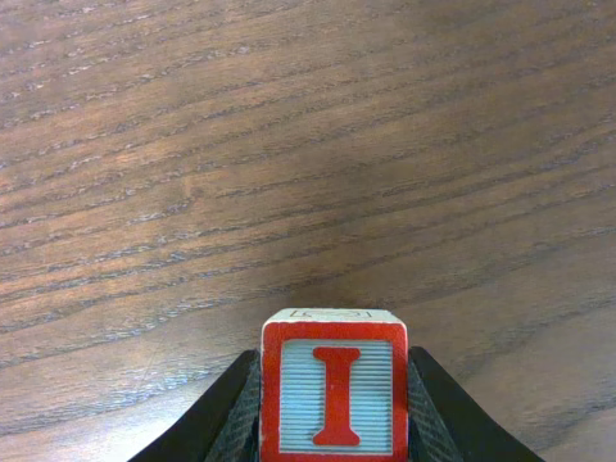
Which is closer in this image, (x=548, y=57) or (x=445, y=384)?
(x=445, y=384)

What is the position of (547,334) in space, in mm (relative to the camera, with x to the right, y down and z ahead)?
(65, 28, 110)

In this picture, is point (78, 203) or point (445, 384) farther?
point (78, 203)

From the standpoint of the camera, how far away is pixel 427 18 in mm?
122

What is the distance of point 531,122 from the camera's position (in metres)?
0.117

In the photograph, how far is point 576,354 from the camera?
0.358 ft

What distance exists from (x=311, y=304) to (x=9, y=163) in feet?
0.319

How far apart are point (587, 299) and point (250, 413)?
9.4 cm

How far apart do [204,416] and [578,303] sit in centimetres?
10.1

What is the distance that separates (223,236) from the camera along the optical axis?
11.8 centimetres

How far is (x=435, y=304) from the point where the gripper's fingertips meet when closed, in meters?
0.038

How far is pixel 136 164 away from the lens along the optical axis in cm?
12.2

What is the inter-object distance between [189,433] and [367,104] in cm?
9.5

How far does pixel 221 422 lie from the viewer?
0.223 feet

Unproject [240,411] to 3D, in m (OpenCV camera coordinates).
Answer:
(-0.012, 0.033, 0.077)

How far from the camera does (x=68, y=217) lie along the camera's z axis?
0.121 metres

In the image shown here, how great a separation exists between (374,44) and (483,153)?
0.149 ft

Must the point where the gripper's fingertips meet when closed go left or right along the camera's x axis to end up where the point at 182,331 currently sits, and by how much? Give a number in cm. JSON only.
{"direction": "left", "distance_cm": 3.9}

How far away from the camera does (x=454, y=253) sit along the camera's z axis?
11.4 cm

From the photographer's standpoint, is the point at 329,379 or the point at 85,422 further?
the point at 85,422

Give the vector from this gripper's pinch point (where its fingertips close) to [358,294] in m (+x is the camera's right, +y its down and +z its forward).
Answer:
(0.010, -0.017, 0.020)

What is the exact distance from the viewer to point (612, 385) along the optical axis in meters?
0.108

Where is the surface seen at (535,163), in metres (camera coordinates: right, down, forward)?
(0.065, -0.019, 0.115)

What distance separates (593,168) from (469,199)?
0.122ft

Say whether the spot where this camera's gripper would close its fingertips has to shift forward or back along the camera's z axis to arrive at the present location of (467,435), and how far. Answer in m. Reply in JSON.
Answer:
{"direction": "back", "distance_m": 0.036}
